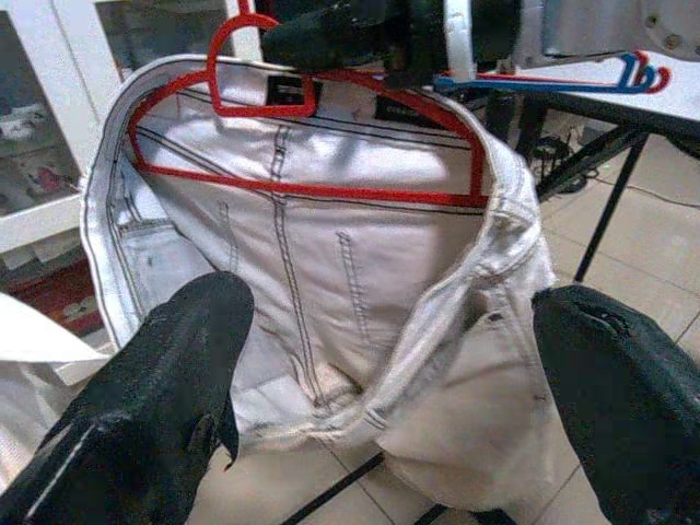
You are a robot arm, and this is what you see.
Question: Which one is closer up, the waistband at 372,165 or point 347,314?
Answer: The waistband at 372,165.

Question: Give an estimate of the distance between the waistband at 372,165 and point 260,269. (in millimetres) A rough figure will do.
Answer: 154 mm.

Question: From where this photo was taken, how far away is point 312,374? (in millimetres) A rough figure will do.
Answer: 442 mm.

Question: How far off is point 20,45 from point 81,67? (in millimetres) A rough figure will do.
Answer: 86 mm.

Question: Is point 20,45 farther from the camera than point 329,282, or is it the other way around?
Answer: Point 20,45.

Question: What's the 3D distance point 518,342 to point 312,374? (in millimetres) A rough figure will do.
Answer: 209 mm.

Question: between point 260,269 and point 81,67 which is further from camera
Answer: Point 81,67.

